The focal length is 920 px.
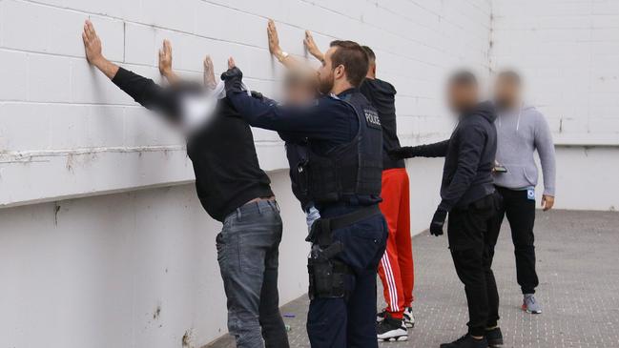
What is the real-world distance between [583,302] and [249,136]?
4.29 m

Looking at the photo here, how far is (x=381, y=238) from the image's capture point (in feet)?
14.7

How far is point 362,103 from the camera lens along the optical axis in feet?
14.7

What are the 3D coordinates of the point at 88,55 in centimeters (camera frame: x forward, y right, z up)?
(437, -105, 56)

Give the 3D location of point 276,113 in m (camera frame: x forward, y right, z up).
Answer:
(4.23, -0.15, 0.28)

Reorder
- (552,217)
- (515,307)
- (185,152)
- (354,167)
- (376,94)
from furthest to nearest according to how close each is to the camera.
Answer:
(552,217), (515,307), (376,94), (185,152), (354,167)

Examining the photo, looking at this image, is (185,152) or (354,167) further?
(185,152)

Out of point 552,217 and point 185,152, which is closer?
point 185,152

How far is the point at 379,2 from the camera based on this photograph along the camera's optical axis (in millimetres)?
8992

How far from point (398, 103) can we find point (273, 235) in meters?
5.25

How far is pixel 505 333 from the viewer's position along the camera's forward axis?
661 cm

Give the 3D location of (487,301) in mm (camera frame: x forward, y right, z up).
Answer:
(6016, 1171, -839)

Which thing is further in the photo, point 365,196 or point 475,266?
point 475,266

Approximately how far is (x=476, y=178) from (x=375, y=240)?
176 centimetres

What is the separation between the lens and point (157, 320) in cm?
535

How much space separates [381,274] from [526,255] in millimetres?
1425

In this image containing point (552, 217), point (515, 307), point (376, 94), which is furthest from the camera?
point (552, 217)

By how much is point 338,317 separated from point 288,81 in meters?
2.17

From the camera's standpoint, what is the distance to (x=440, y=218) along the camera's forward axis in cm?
582

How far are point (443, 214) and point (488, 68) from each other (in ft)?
32.7

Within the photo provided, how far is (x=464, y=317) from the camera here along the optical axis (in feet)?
23.3

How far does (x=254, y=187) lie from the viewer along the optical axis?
4648 millimetres

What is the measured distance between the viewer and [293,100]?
5512 millimetres
